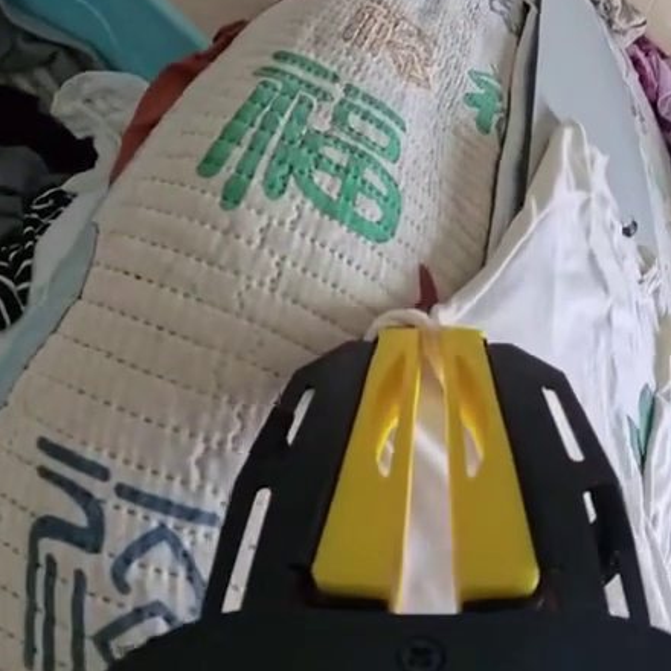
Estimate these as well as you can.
### Could you estimate how far point 302,458 is from the camera?
Close to 84 millimeters.

### Find the depth of point 595,58.
Roughly 520 millimeters from the viewpoint.

### For this image, is point 282,322 less than 83 millimeters away from the camera? True or false?
false

